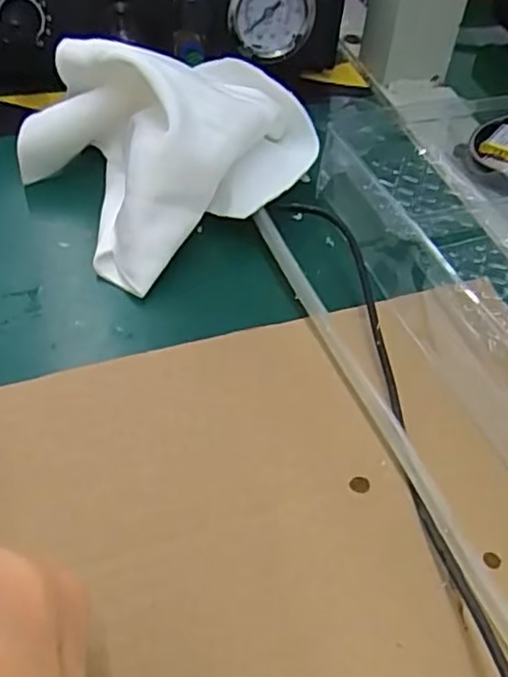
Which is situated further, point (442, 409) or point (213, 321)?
point (213, 321)

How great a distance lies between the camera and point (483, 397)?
21.7cm

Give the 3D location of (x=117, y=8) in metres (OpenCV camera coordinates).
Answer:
(-0.066, -0.158, 0.324)

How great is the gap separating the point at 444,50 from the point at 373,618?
298 millimetres

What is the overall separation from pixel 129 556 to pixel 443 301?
14.8 centimetres

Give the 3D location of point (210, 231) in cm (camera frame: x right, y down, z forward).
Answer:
(-1.8, -4.5, 27.8)

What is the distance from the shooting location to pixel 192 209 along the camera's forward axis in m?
0.253

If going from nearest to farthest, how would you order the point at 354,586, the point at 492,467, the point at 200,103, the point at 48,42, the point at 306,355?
the point at 354,586
the point at 492,467
the point at 306,355
the point at 200,103
the point at 48,42

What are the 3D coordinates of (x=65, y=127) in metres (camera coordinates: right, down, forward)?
(-0.082, -0.091, 0.287)

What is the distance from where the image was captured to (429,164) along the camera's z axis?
320mm

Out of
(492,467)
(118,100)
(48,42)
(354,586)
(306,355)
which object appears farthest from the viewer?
(48,42)

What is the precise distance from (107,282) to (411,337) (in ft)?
0.385

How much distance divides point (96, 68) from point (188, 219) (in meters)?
0.078

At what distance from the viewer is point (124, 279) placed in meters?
0.248

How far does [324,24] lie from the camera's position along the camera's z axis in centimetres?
36.3

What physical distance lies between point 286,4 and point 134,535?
0.289 m

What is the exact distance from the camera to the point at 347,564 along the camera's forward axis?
7.00 inches

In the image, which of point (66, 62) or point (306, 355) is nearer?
point (306, 355)

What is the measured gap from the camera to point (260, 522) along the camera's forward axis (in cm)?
18.4

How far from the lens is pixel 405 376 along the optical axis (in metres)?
0.219

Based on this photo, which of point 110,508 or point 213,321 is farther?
point 213,321

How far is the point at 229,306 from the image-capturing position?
9.88 inches

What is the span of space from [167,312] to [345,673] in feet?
0.464
